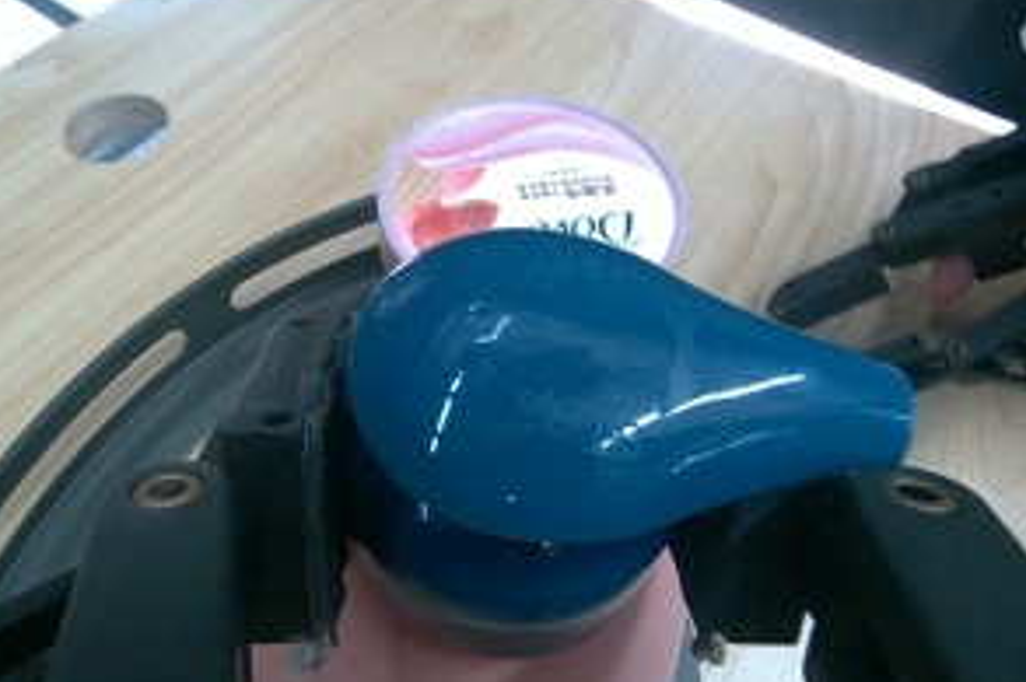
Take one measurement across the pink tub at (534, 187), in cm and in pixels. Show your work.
Real size: about 9.2 cm
Edge pixels: (379, 184), (670, 180)
Size in the image = sqrt((670 - 379)^2 + (184 - 180)^2) = 291 px
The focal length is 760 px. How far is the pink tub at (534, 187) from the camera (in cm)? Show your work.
Distance from the camera = focal length * real size / size in the image = 760 * 9.2 / 291 = 24.0 cm
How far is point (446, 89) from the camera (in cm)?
38.1
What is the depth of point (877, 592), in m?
0.06
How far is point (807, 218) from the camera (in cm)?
33.2
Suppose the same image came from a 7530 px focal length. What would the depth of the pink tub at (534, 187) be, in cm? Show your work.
Distance from the camera = focal length * real size / size in the image = 7530 * 9.2 / 291 = 238.1 cm
